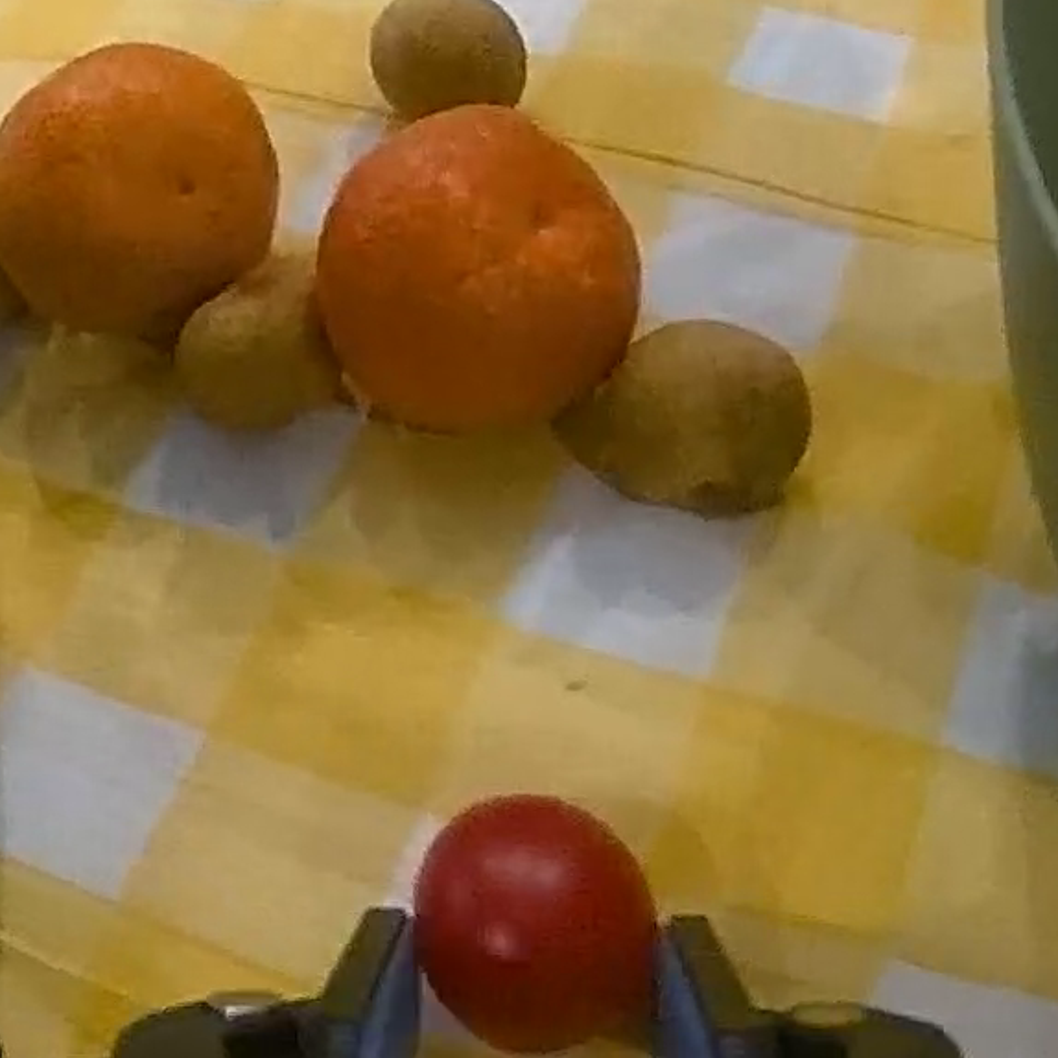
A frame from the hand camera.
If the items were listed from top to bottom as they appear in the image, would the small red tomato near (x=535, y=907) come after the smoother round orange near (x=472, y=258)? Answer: Yes.
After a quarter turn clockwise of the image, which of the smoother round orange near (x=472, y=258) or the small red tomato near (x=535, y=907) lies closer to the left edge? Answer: The small red tomato.
